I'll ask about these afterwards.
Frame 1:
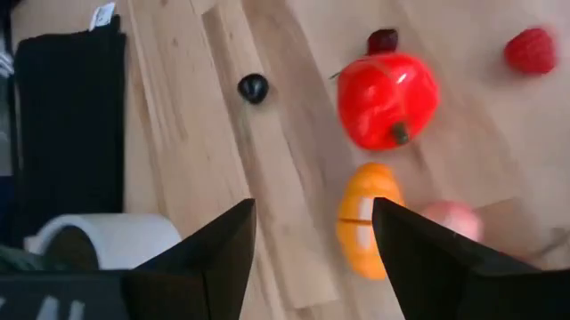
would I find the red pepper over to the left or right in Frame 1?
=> right
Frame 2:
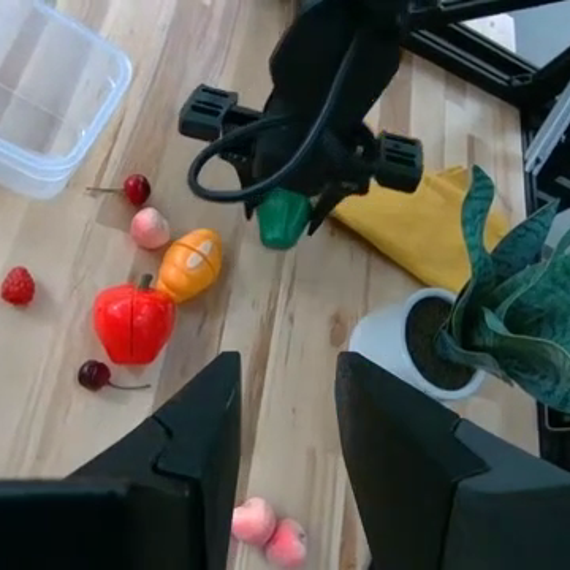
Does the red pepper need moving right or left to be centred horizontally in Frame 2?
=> right
